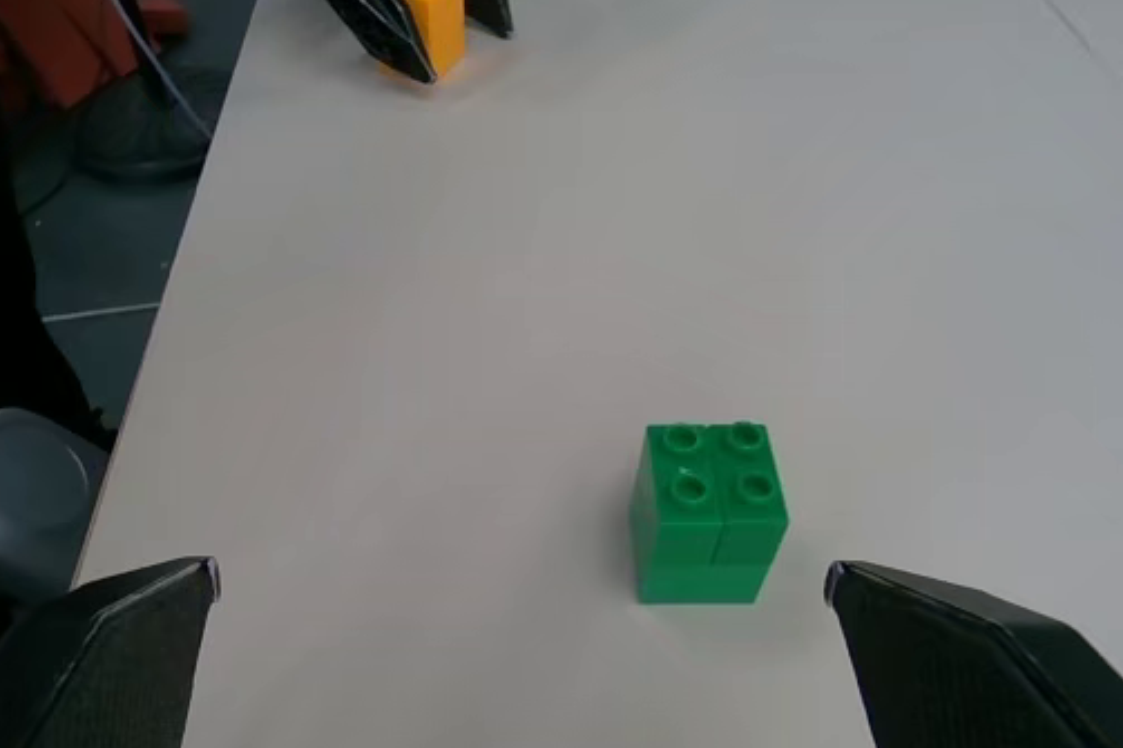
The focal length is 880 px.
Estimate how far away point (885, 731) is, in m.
0.089
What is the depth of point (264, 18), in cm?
42.8
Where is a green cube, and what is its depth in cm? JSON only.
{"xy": [708, 503], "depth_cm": 19.0}
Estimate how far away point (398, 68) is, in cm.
36.4
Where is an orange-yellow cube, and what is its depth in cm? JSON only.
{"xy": [440, 25], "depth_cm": 36.1}
